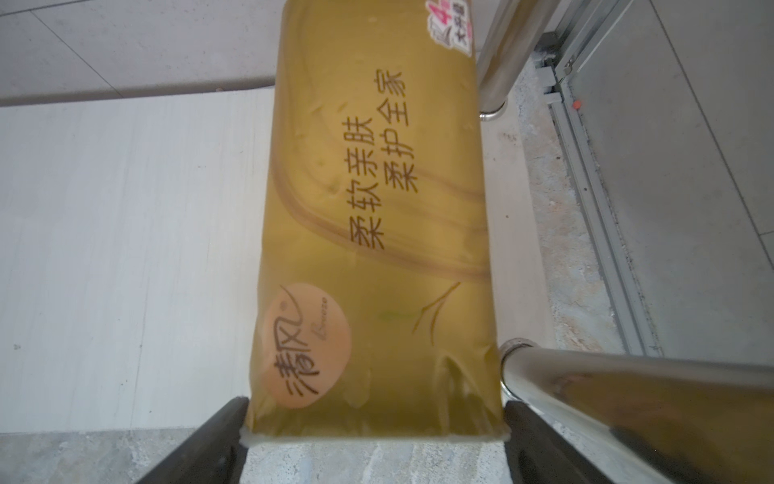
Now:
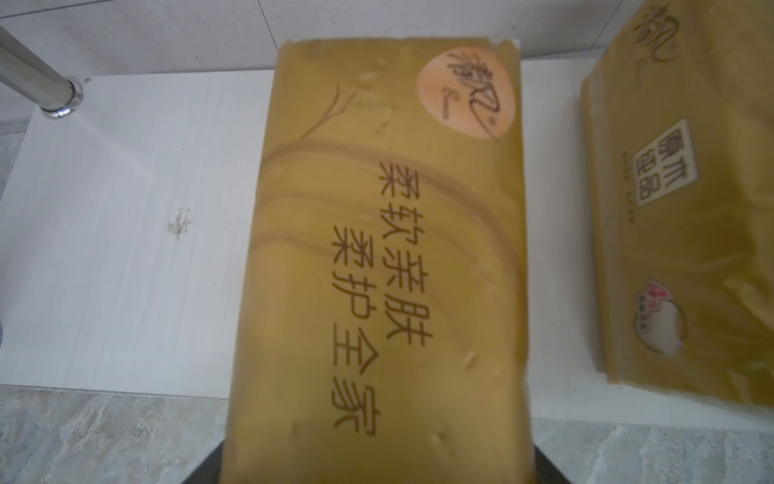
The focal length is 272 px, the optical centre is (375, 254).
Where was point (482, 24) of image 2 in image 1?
hidden
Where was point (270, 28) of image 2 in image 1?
[78, 56]
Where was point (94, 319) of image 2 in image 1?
out of view
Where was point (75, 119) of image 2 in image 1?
out of view
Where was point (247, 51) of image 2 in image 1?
[65, 79]
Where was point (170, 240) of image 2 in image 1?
out of view
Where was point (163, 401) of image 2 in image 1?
out of view
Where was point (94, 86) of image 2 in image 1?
out of view
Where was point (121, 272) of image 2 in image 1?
out of view
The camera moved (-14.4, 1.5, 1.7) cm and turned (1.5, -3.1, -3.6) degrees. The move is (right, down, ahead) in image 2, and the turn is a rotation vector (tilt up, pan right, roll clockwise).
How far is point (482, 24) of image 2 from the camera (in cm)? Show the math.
Match in image 1: hidden, so can't triangulate
Estimated depth ≈ 24.9 cm
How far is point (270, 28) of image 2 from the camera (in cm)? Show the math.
Match in image 1: (78, 56)
Lens distortion: small, but non-square pixels can throw off triangulation
Estimated depth ≈ 24.1 cm
